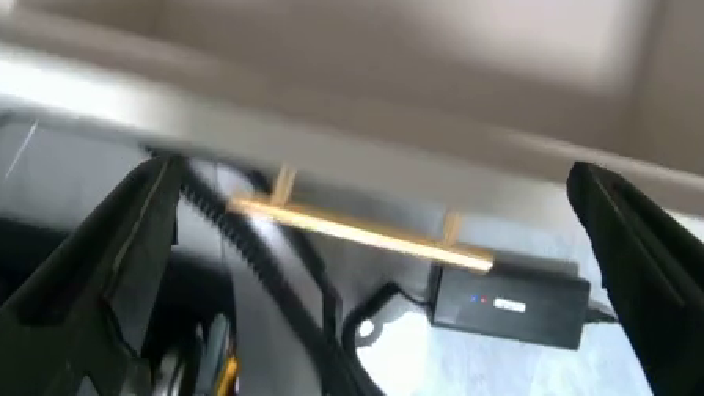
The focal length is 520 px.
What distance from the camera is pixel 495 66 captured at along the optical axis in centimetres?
34.9

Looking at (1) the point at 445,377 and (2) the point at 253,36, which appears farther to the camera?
(1) the point at 445,377

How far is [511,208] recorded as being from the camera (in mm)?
191

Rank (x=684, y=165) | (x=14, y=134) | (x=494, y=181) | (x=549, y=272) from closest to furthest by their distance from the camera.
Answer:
1. (x=494, y=181)
2. (x=684, y=165)
3. (x=14, y=134)
4. (x=549, y=272)

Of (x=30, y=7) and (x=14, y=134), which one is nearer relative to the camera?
(x=30, y=7)

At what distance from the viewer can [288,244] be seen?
49.6 cm

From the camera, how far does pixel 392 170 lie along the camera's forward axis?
190mm

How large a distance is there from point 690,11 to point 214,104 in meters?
0.29

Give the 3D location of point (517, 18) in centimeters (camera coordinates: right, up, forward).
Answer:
(11.2, 12.2, 34.8)

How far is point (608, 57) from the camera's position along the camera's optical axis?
0.35m

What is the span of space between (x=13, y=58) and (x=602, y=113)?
33.7 centimetres

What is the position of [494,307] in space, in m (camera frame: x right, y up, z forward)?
(0.189, -0.145, 0.694)

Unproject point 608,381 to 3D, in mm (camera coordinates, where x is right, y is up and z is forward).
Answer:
(357, -255, 729)

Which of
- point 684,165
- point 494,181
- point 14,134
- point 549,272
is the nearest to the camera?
point 494,181

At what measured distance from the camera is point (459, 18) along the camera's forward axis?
0.35m

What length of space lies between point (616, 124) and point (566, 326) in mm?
419

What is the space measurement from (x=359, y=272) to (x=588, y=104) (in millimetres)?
444

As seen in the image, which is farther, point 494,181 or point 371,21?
point 371,21

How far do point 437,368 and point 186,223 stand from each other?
43.5 centimetres

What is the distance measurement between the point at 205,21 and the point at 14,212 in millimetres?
299

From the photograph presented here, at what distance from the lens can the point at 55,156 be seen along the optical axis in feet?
1.59

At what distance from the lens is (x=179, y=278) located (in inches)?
19.78

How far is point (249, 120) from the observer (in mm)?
188
